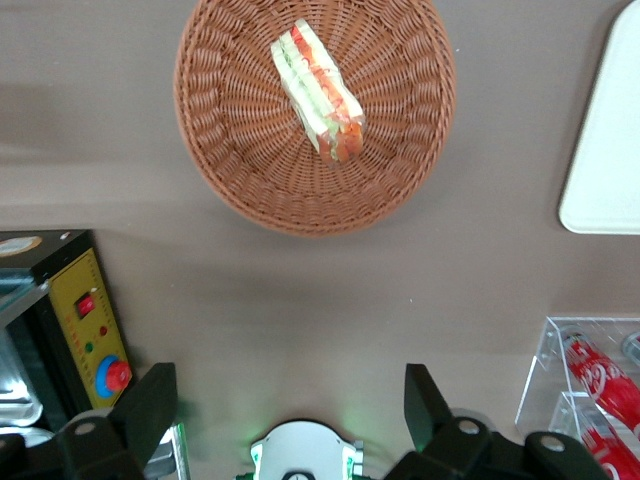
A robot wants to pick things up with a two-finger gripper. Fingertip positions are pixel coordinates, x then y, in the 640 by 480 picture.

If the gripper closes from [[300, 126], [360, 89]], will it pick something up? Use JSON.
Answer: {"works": true}

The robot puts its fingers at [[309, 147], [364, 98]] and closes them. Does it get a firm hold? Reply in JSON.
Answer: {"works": true}

